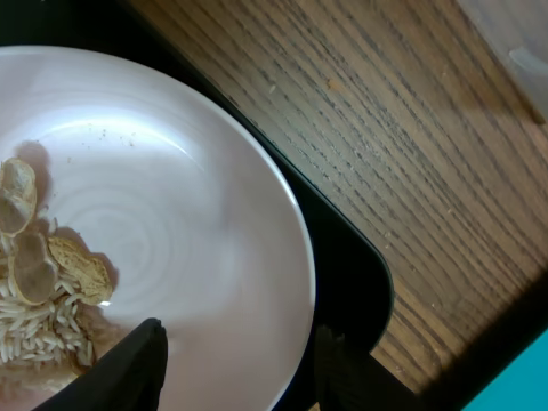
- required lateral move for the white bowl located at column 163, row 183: Left.
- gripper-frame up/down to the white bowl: Up by 2 cm.
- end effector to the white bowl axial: 5 cm.
